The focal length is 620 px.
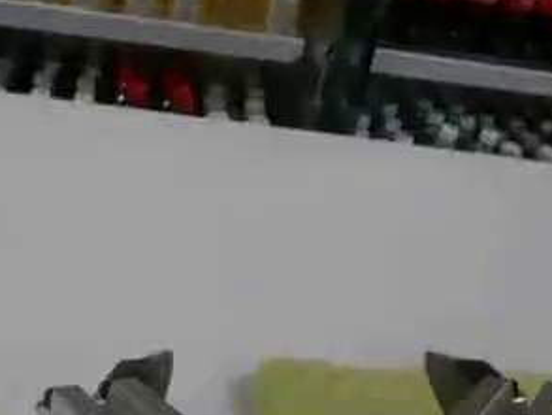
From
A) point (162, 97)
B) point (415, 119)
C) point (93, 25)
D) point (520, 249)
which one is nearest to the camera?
point (520, 249)

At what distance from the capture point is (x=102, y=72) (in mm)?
1105

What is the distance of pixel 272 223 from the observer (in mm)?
394

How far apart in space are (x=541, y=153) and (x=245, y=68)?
1.953ft

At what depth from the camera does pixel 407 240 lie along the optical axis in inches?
16.06

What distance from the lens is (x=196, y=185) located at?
414mm

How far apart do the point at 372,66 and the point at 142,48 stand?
16.33 inches

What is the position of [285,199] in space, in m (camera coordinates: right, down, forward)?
(0.006, -0.006, 0.422)

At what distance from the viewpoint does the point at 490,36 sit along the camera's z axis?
1084mm

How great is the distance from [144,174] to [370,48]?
60.5 cm

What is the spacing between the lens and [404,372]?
0.301m

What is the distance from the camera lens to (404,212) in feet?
1.440

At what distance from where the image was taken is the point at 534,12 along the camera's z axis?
1.061 meters

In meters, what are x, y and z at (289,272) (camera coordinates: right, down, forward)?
(0.007, 0.037, 0.354)

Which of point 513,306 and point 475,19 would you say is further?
point 475,19

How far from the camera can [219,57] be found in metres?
1.182

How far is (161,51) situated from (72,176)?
78.6 centimetres

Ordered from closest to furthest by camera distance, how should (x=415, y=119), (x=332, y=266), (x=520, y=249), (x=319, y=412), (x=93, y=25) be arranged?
(x=319, y=412)
(x=332, y=266)
(x=520, y=249)
(x=93, y=25)
(x=415, y=119)

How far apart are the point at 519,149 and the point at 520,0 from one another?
280mm

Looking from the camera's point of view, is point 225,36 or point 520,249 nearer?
point 520,249

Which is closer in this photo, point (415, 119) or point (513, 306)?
point (513, 306)

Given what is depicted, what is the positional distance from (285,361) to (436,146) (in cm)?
92.7

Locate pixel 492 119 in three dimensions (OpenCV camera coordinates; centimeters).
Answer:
(44.8, -18.1, 129.5)
